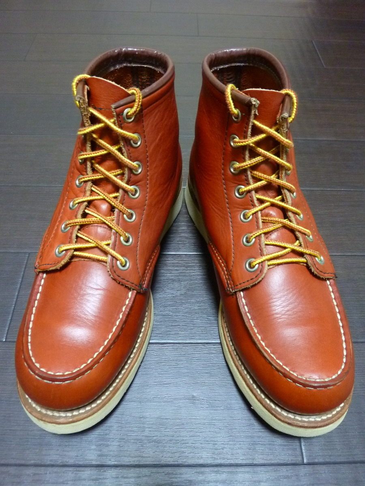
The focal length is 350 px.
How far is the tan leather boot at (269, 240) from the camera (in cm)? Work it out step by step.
Edges: (220, 50), (308, 435)
True size ≈ 34.2 cm
Size in pixels = sqrt((308 - 220)^2 + (435 - 50)^2) = 395 px
Depth = focal length * true size / size in pixels = 350 * 34.2 / 395 = 30.3 cm
